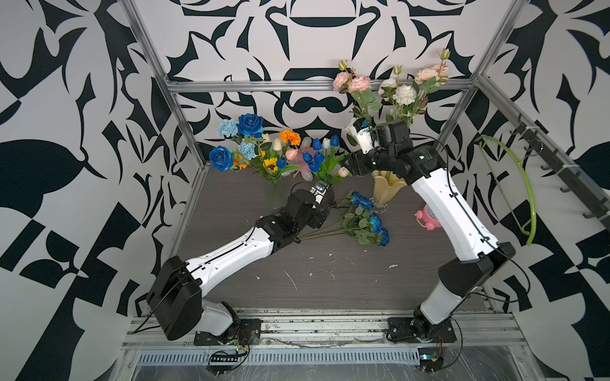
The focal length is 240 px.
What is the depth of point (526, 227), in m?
0.71
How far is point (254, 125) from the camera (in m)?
0.63
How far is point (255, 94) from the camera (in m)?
0.99
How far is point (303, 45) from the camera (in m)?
0.85
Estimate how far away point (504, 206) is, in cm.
77.7
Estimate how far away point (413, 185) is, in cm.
52.0
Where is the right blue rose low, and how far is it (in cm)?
(384, 239), 91.1 cm
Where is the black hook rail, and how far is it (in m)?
(561, 164), 0.604 m
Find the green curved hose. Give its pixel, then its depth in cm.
(532, 239), 68.4 cm
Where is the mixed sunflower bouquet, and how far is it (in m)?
(243, 142), 0.668 m
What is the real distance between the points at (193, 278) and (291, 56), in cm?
79.9
